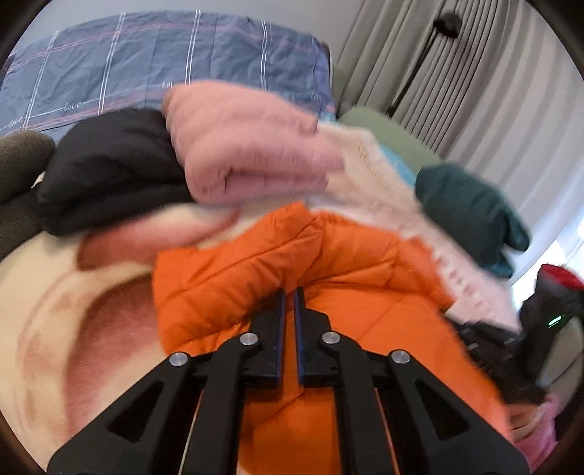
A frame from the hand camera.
The point at [403, 147] — depth?
(1) 82cm
(2) 180cm
(3) 38cm
(4) 17cm
=> (1)
Depth of the point at [425, 219] from the viewer?
(1) 65cm
(2) 32cm
(3) 46cm
(4) 23cm
=> (3)
How far is the point at [138, 129] from me, looking through this camera?
(1) 21cm
(2) 14cm
(3) 10cm
=> (1)
What's the camera's distance to the point at [221, 288]?
(1) 10cm
(2) 6cm
=> (1)
Let me know the depth of the point at [116, 294].
(1) 4cm
(2) 13cm
(3) 2cm
(4) 7cm
=> (2)
Does the gap between the lens and the point at [380, 68] exceed 40cm?
(1) No
(2) Yes
=> (2)
Say the depth of the point at [328, 71].
(1) 161cm
(2) 88cm
=> (2)
